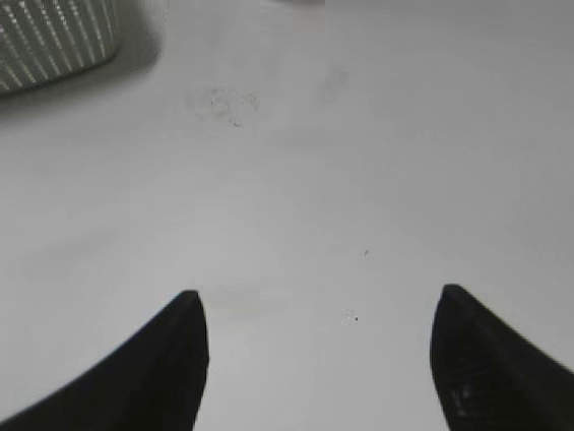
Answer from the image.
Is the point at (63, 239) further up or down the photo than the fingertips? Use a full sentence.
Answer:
The point at (63, 239) is further up in the photo.
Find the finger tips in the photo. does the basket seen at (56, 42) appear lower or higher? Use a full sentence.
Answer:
In the photo, the basket seen at (56, 42) appears higher than the finger tips.
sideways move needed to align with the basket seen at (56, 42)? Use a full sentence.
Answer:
In the left-right direction, the basket seen at (56, 42) is displaced from the claw by 20.6 centimeters to the left.
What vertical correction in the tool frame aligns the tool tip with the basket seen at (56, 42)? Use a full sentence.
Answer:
From the hand camera's perspective, the basket seen at (56, 42) is offset from the gripper centerline by 4.0 centimeters up.
